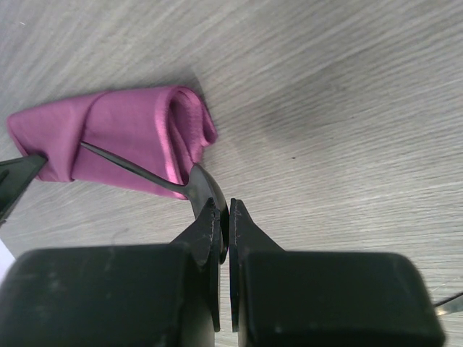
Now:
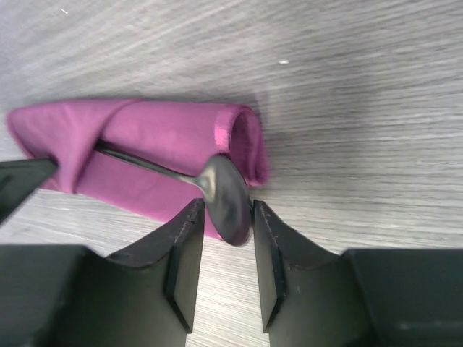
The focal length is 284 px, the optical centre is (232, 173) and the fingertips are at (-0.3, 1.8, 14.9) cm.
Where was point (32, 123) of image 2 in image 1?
[28, 125]
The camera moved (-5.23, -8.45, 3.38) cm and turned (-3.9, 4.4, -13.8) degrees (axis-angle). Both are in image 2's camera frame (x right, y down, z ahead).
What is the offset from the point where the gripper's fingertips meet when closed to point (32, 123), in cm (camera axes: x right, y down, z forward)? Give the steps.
Same point in image 1: (28, 125)
Lens distortion: small
Without the rotation = (28, 125) rotated by (3.9, -4.4, 13.8) degrees = (10, 47)
Disparity in y = 47 - 123 = -76 px
Pixels from centre = 47 - 173 = -126 px
Depth = (focal length × move down - pixels from centre × move ahead) / disparity = (284 × (-8.45) - (-126) × 3.38) / (-76) = (-2399.8 - (-425.88)) / (-76) = -1973.92 / (-76) = 26.0 cm
Right of the camera ≈ -18.6 cm
Down from the camera ≈ -4.6 cm
From the fingertips = (right, down, depth) - fingertips = (-18.6, -4.6, 26.0) - (-0.3, 1.8, 14.9) = (-18.3, -6.4, 11.1) cm
Between the fingers? no
